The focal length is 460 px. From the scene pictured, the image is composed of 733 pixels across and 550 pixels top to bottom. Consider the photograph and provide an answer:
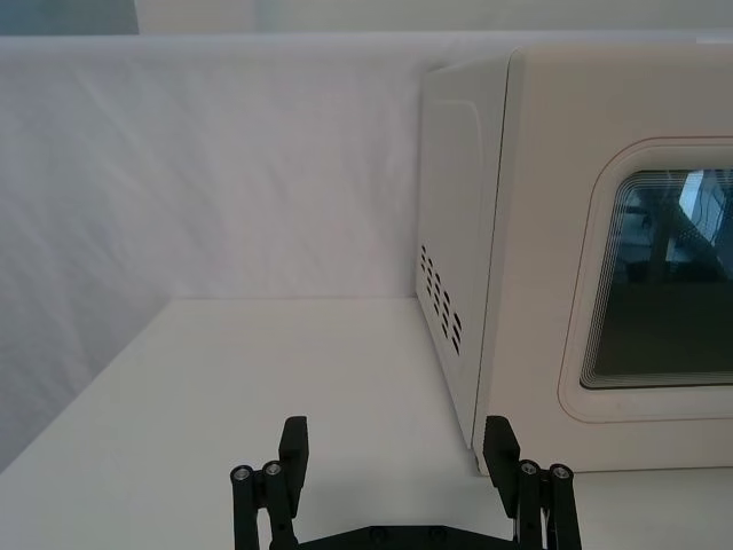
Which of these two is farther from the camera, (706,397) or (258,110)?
(258,110)

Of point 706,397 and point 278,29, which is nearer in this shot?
point 706,397

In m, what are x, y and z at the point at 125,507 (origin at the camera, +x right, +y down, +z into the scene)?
(-0.146, 0.138, 0.268)

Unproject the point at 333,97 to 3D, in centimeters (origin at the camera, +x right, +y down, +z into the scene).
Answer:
(-3.7, -18.2, 46.3)

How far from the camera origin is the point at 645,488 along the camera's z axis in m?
0.274

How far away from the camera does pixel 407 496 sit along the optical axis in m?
0.278

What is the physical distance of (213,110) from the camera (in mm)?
462

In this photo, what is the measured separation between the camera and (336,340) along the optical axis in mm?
454

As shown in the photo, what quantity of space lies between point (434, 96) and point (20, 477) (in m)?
0.413

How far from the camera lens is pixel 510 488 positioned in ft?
0.509

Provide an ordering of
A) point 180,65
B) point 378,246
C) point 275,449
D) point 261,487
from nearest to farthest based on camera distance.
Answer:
point 261,487 < point 275,449 < point 180,65 < point 378,246

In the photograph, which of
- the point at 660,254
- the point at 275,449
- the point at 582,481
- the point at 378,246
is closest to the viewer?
the point at 660,254

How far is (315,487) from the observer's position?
285 millimetres

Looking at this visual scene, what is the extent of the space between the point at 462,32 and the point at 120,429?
46.7cm

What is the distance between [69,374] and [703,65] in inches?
26.66

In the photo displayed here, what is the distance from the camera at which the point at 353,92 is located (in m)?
0.462

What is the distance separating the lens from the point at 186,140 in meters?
0.472

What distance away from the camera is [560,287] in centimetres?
22.5

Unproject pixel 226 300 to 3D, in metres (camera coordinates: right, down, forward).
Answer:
(-0.171, 0.030, 0.539)

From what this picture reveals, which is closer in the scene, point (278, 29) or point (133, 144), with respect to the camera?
point (133, 144)

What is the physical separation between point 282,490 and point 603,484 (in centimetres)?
22.4

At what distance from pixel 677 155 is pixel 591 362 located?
0.370ft

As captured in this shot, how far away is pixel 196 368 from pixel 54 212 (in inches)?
10.16
